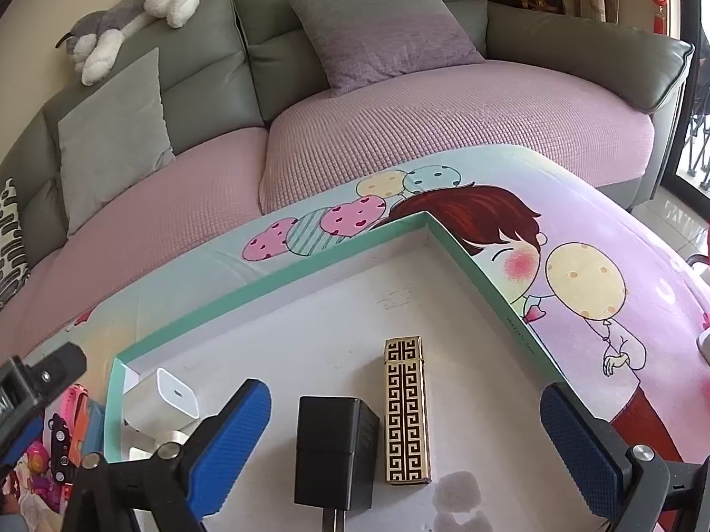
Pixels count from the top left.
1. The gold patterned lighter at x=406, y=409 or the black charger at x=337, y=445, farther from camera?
The gold patterned lighter is further away.
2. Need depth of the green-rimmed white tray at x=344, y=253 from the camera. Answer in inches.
Its depth is about 8.8 inches.
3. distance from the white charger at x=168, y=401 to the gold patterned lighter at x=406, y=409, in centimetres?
I get 14.5 centimetres.
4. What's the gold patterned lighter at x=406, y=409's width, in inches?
Best guess: 0.8 inches.
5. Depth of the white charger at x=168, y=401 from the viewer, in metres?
0.151 metres, roughly.
